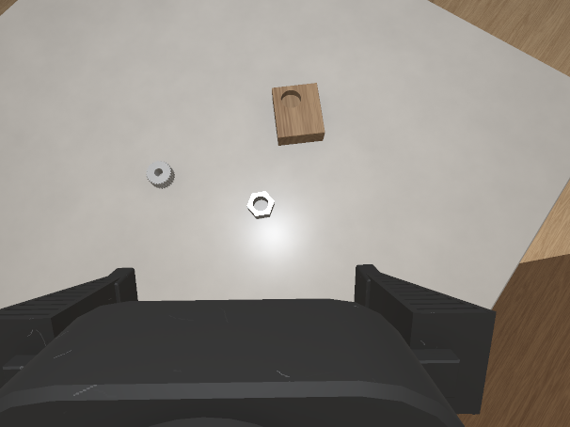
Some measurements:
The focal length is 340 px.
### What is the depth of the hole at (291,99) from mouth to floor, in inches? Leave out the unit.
0.3

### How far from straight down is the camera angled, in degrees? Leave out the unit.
16

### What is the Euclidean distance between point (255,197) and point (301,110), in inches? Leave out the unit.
4.5

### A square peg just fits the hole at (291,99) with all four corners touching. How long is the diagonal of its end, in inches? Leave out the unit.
0.9

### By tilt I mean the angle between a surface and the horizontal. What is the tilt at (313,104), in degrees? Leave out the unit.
0

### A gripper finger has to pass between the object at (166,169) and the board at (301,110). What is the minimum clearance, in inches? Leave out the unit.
4.9

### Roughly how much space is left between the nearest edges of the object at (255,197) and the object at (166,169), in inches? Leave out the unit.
3.6

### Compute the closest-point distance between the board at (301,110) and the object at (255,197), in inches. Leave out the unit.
2.4

